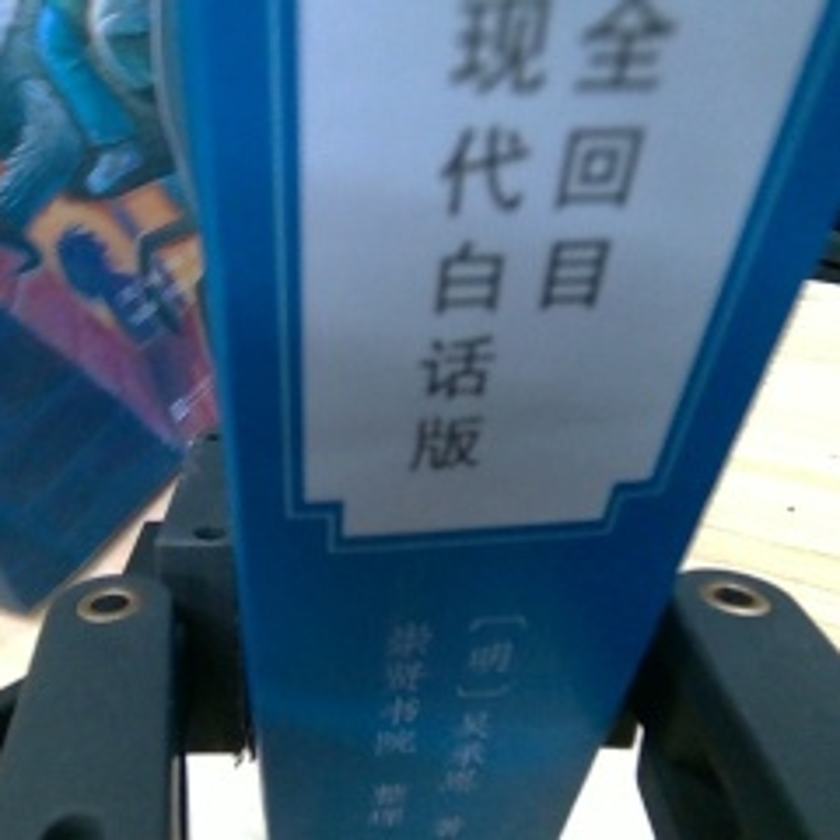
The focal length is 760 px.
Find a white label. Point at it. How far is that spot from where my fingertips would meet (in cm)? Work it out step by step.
Where the fingertips would meet: at (373, 464), depth: about 11.2 cm
White label: at (540, 134), depth: about 3.8 cm
Ahead = object depth - fingertip depth = 3.8 - 11.2 = -7.4 cm
Right of the fingertips: about 0.2 cm
Down from the fingertips: about -2.1 cm
Total distance = sqrt(ahead^2 + right^2 + down^2) = sqrt((-7.4)^2 + 0.2^2 + (-2.1)^2) = 7.7 cm
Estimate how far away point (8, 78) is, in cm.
16.9
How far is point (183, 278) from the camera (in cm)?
22.2
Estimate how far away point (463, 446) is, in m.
0.049
